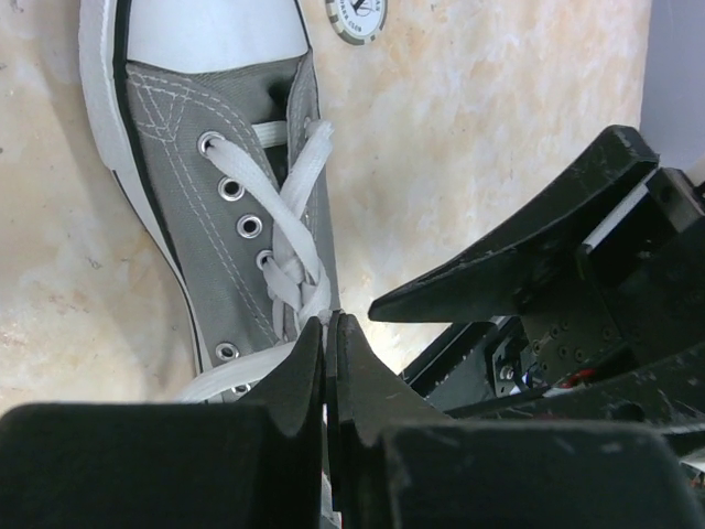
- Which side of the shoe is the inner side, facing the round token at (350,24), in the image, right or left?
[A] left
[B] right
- [B] right
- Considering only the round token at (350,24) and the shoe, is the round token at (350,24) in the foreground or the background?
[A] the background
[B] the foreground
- [A] the background
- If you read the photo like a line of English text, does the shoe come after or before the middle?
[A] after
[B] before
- [B] before
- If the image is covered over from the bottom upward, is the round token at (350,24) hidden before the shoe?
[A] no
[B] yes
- [A] no
